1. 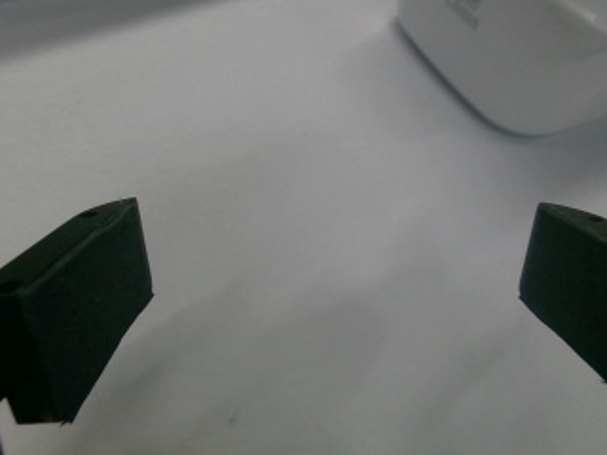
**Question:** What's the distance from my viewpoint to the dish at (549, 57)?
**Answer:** ~5 inches

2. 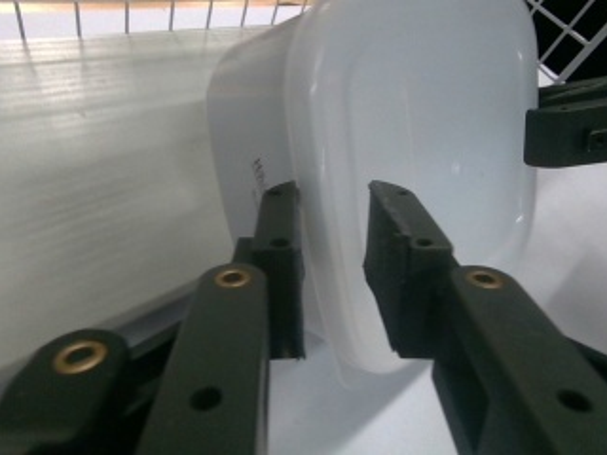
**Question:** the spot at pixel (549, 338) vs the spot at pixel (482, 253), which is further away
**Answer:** the spot at pixel (482, 253)

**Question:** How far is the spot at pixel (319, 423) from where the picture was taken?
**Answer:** ~6 inches

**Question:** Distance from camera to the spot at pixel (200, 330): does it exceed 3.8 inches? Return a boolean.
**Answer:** false

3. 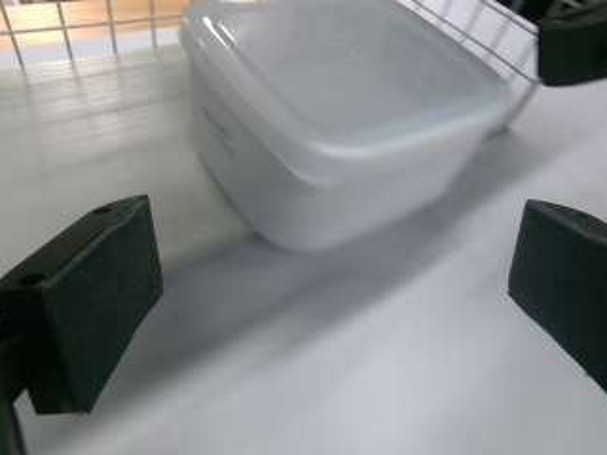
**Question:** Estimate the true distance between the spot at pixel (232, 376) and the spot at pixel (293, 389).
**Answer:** ~1 inch

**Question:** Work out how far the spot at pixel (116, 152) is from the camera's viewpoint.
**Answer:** ~8 inches

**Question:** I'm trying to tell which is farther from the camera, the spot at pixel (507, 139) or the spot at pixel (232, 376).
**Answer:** the spot at pixel (507, 139)

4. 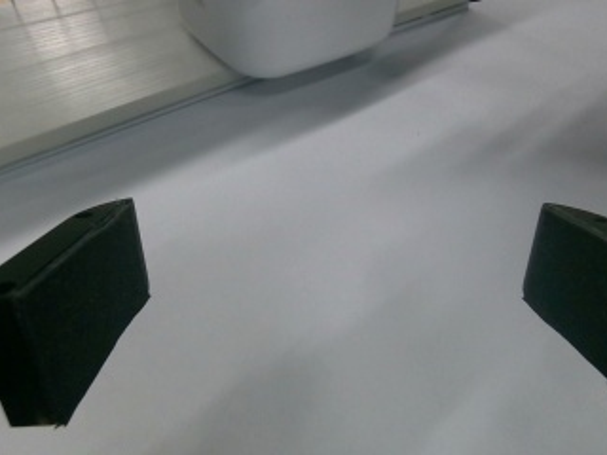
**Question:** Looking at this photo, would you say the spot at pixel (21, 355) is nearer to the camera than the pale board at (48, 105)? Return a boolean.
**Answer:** true

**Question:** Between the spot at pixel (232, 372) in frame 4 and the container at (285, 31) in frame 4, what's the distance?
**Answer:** ~7 inches

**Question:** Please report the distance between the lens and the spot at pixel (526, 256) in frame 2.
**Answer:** ~10 inches

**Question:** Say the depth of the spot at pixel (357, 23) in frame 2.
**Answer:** ~4 inches

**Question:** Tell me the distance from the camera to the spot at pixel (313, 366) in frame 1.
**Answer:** ~5 inches

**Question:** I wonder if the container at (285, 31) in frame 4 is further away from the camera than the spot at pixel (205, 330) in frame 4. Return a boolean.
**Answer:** true

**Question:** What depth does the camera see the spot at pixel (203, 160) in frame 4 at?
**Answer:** ~8 inches

